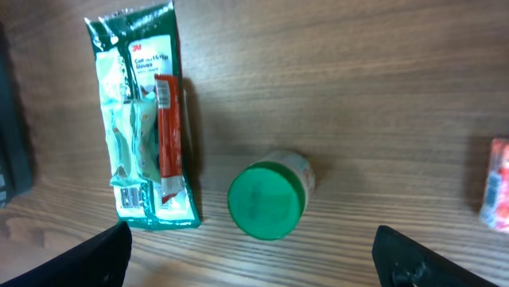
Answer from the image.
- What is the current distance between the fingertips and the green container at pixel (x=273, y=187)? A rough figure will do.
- Approx. 12 centimeters
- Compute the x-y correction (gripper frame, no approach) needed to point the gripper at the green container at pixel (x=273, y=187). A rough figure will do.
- 2 centimeters right / 5 centimeters down
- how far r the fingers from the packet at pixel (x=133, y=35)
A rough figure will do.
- Approx. 33 centimeters
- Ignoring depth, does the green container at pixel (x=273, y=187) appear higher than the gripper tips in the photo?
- Yes
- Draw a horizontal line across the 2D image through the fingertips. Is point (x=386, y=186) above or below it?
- Above
